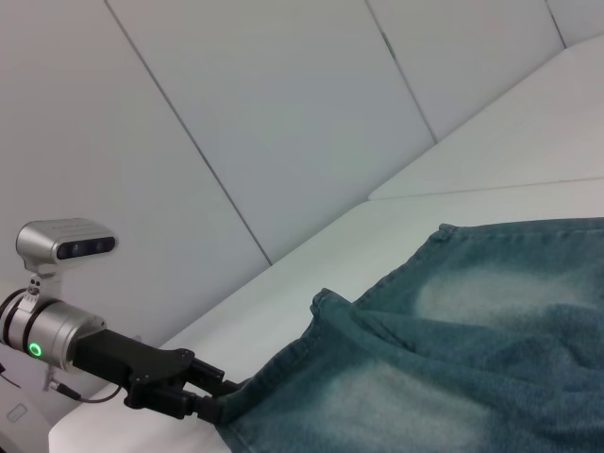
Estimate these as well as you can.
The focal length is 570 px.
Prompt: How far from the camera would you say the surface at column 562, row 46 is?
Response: Approximately 46.2 inches.

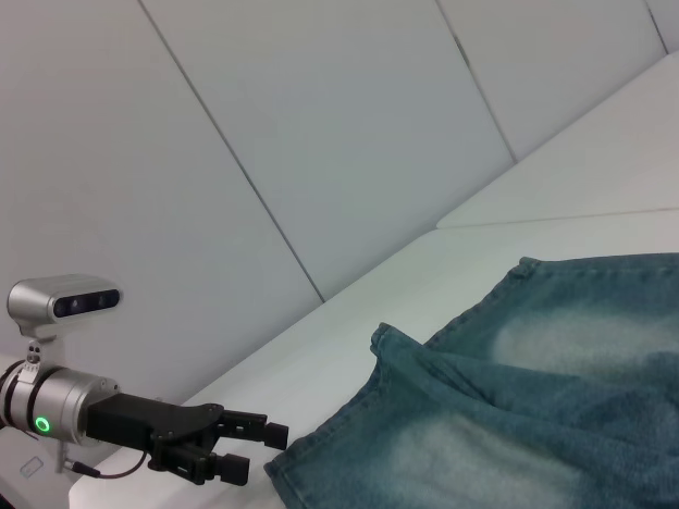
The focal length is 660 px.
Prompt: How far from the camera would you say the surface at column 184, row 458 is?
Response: Approximately 19.6 inches.

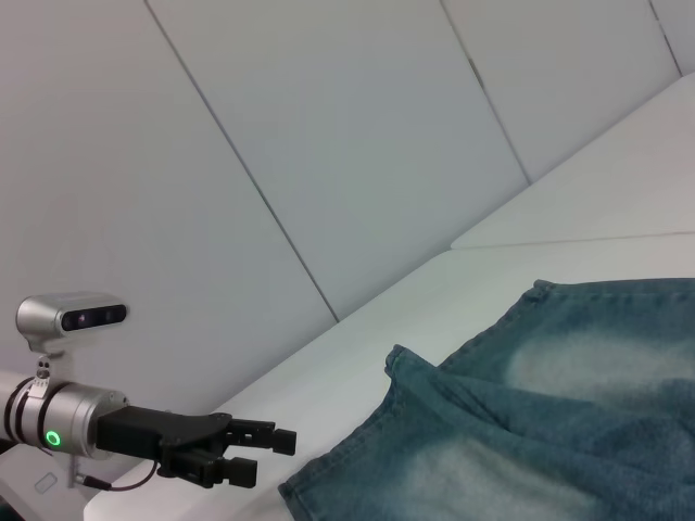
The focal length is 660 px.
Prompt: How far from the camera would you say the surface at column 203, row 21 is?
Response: Approximately 34.5 inches.

